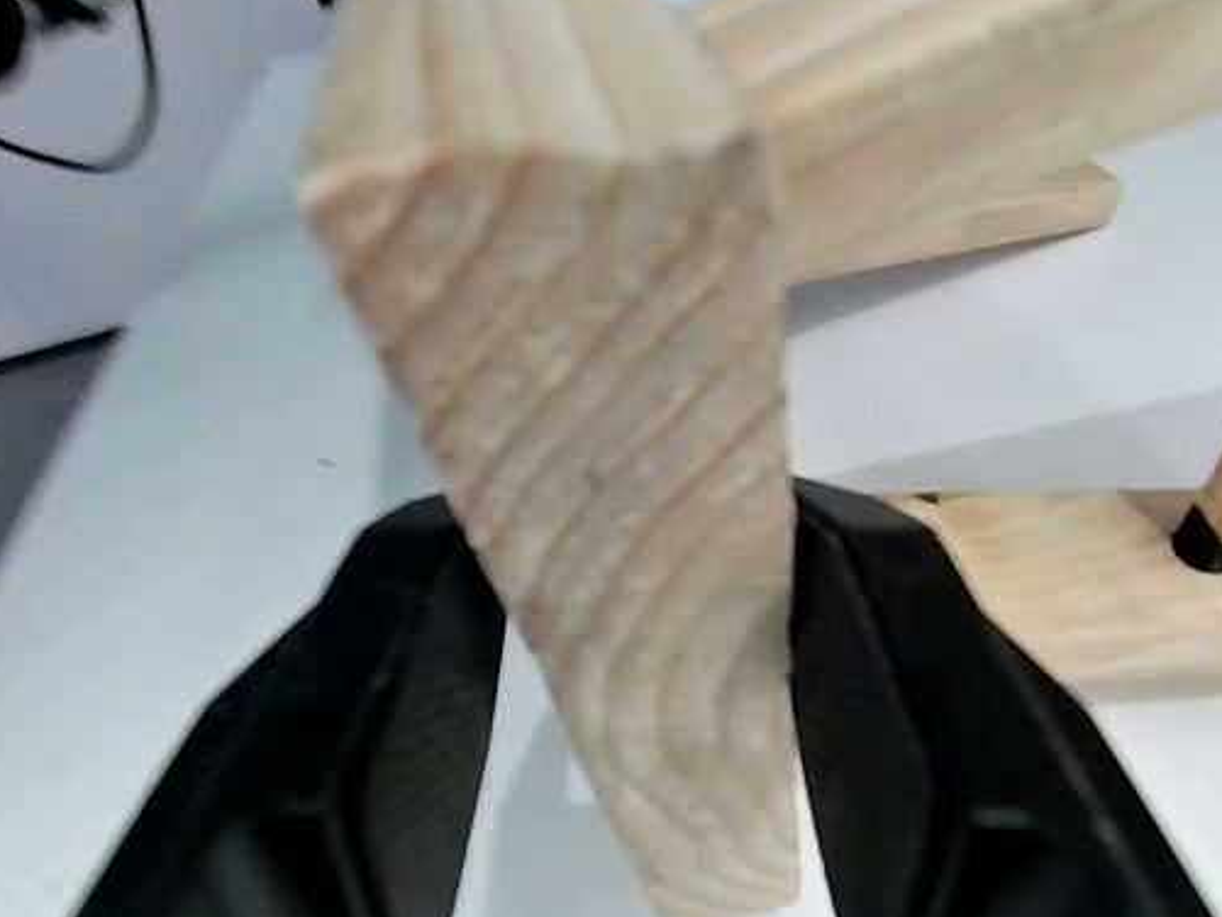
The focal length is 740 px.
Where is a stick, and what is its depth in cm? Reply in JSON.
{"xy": [498, 225], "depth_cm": 5.4}
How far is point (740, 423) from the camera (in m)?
0.064
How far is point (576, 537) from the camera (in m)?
0.069
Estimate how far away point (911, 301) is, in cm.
29.5
